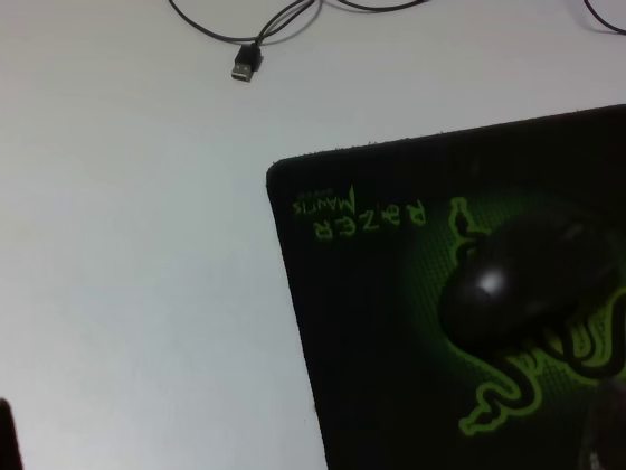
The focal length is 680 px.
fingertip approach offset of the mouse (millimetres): 231
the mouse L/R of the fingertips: right
